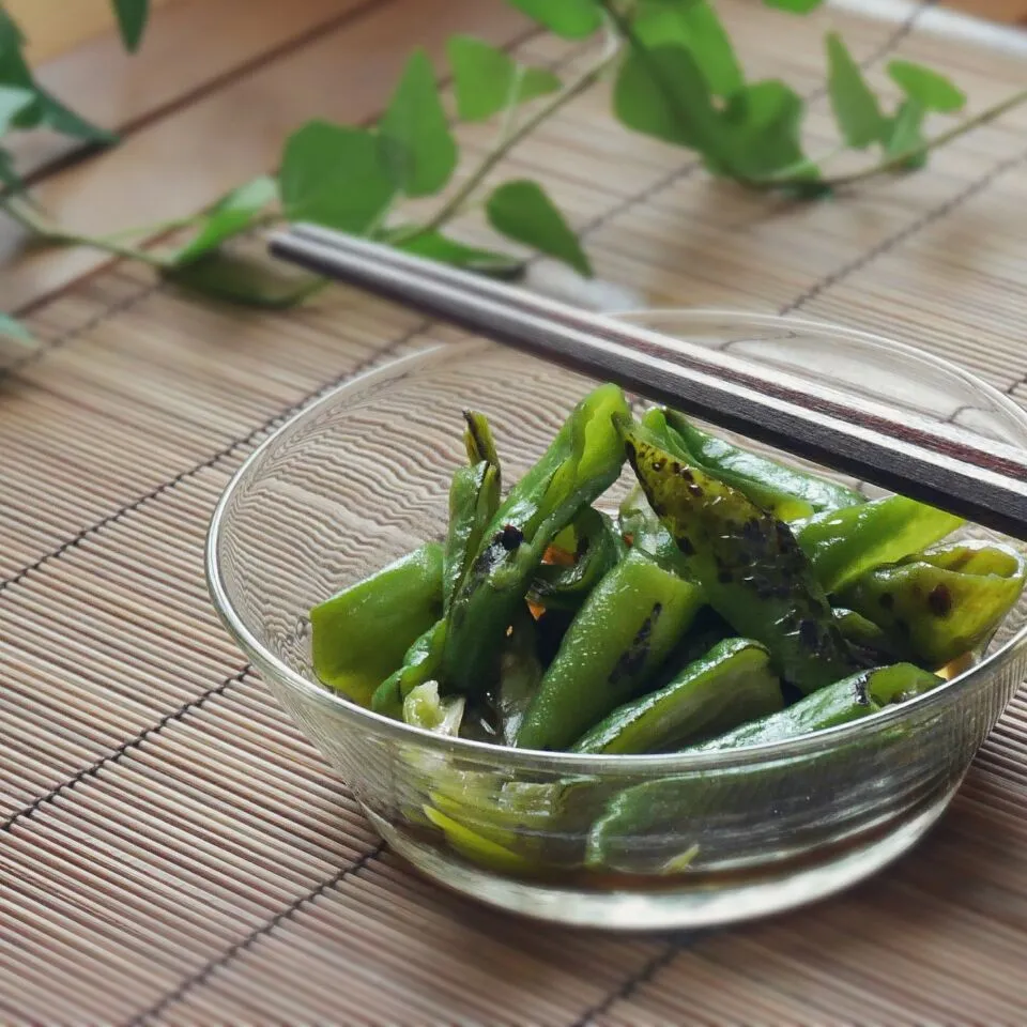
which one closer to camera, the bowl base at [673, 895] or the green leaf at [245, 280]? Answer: the bowl base
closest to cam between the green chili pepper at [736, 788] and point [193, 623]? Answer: the green chili pepper at [736, 788]
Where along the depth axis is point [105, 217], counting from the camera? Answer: about 0.727 m
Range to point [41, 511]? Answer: about 0.592 m
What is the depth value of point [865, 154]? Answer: about 0.737 m
